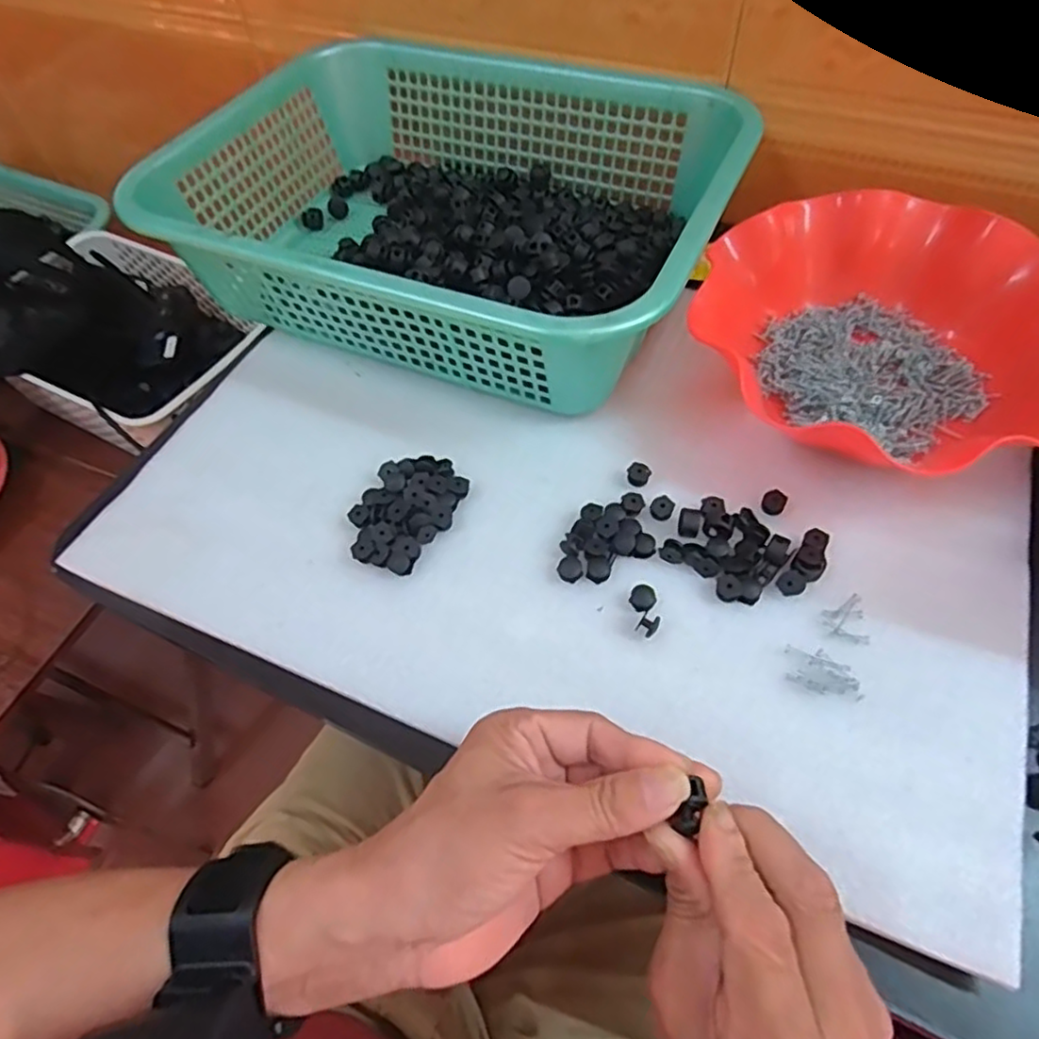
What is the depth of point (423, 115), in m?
0.447
